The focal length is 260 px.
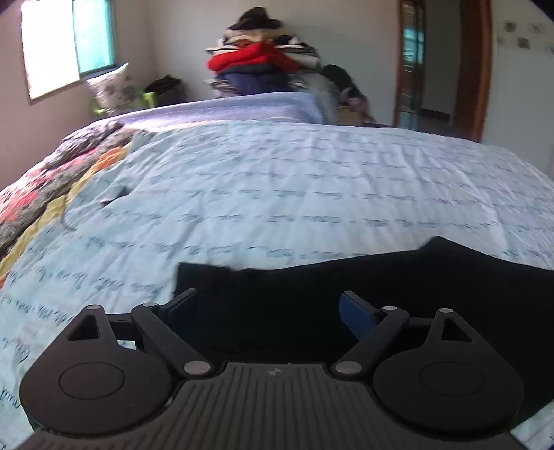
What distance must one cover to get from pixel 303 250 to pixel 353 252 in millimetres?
58

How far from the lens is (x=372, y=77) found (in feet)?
6.805

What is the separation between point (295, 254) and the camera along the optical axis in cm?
29.1

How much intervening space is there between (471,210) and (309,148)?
0.356 metres

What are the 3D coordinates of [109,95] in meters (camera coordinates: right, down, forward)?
(-1.397, -1.155, 1.640)

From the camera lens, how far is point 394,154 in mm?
513

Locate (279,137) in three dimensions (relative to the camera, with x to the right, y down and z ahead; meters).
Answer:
(0.015, -0.231, 0.613)

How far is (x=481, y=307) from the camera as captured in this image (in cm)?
19.6

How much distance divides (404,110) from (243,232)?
13.560ft

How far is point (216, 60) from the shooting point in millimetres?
1738

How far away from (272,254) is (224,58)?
6.568 feet

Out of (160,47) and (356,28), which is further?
(160,47)

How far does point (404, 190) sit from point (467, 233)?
132 mm

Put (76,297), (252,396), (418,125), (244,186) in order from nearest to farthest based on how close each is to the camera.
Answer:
(252,396) < (76,297) < (244,186) < (418,125)

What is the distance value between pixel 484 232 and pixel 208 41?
112.01 inches

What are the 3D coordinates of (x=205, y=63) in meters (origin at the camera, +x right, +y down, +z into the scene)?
(-0.726, -1.775, 2.255)

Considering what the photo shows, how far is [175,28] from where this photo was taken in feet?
6.579

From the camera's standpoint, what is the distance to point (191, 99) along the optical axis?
252.4cm

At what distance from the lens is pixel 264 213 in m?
0.356

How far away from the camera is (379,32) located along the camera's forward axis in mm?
1763

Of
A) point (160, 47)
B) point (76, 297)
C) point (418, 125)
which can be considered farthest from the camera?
point (418, 125)

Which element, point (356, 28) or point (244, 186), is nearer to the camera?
point (244, 186)

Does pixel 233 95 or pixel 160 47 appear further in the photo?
pixel 160 47
